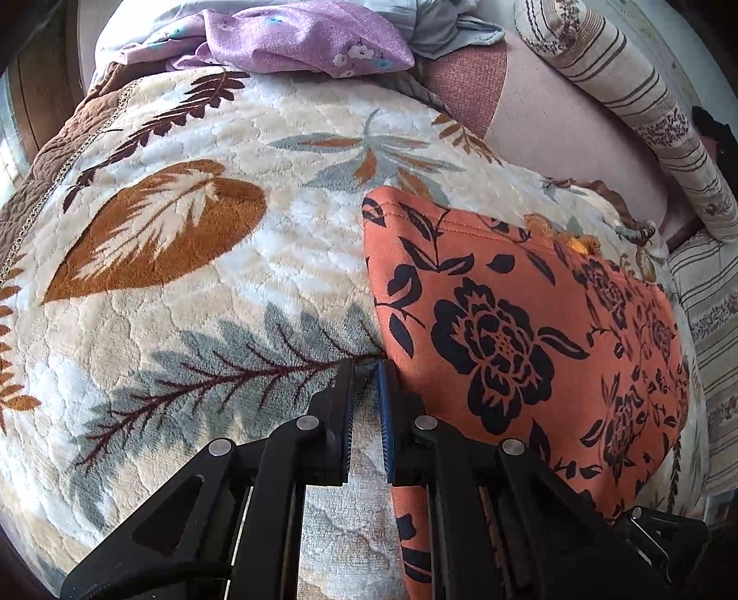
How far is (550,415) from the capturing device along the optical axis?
0.396ft

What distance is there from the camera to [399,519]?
0.091m

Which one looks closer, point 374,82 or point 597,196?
point 374,82

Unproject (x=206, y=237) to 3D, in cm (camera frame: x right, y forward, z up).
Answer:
(-9.2, 14.4, 3.8)

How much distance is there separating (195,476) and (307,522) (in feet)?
0.231

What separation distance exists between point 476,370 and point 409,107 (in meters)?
0.295

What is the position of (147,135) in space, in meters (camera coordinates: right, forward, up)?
(-0.202, 0.170, 0.154)

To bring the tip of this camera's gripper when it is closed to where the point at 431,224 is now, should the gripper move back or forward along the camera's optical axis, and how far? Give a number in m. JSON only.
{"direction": "forward", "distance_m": 0.021}

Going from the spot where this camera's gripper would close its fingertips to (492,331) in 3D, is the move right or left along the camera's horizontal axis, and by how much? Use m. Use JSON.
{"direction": "right", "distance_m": 0.065}

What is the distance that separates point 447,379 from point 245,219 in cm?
14.3

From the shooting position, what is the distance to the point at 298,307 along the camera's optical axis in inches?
5.56

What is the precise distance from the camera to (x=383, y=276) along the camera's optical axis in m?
0.131

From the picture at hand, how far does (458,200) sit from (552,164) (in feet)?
0.970

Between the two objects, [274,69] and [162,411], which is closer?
[162,411]

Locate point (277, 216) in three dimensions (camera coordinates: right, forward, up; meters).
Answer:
(-0.054, 0.164, 0.053)

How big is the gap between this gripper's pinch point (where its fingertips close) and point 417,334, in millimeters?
33

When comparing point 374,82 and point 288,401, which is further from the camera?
point 374,82

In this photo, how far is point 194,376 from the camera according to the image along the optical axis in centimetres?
11.1

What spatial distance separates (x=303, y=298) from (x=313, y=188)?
3.46 inches

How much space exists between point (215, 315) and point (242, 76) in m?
0.269

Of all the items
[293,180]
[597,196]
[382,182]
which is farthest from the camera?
[597,196]

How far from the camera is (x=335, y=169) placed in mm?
204

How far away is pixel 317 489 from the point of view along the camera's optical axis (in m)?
0.104

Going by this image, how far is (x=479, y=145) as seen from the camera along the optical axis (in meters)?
0.313

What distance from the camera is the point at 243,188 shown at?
16.7 centimetres

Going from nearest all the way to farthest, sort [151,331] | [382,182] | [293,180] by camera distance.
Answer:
[151,331], [293,180], [382,182]

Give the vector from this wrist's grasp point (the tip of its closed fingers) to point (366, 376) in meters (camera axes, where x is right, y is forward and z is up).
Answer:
(0.001, 0.005, -0.001)
